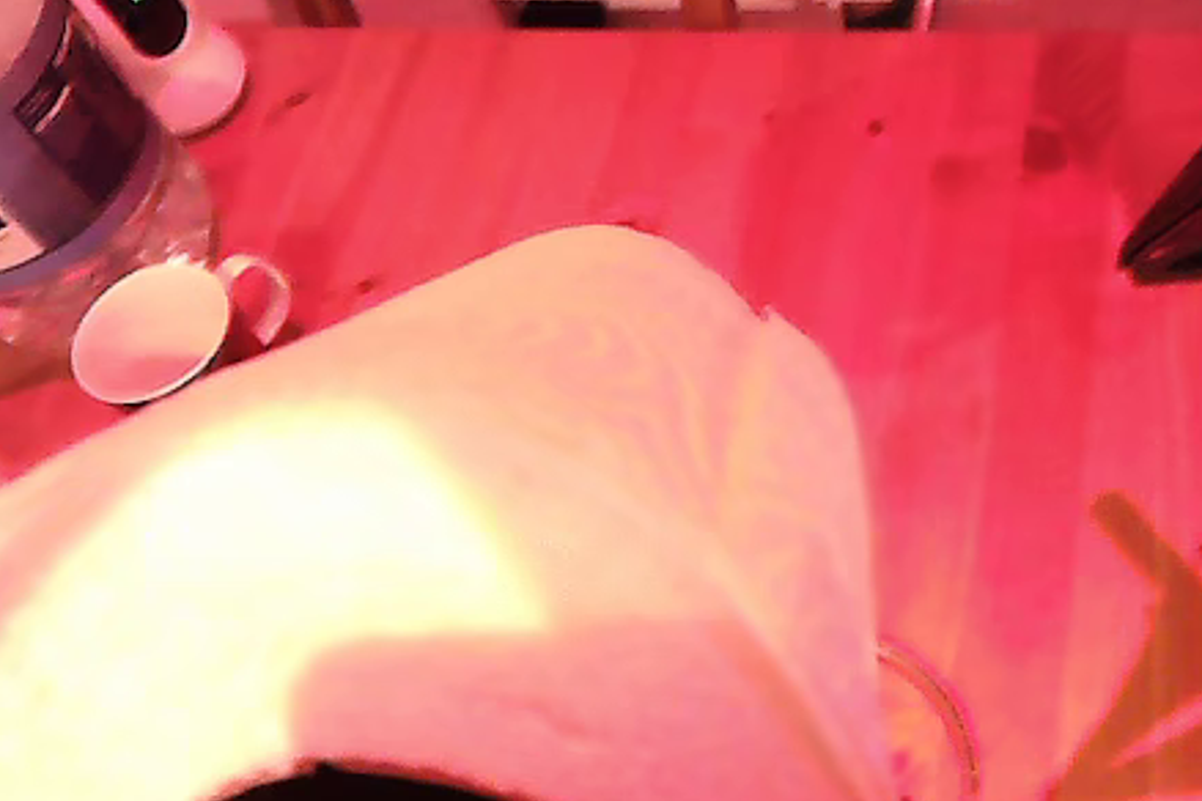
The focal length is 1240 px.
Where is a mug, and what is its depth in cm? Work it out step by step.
Position in the image: (163, 325)
Opposite edges: (73, 368), (282, 271)
Span in the image = sqrt((282 - 73)^2 + (368 - 271)^2) = 230 px
True span: about 11.4 cm
Distance = focal length * true span / span in the image = 1240 * 11.4 / 230 = 61.5 cm
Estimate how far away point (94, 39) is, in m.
0.64
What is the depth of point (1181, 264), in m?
0.29
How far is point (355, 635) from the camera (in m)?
0.10
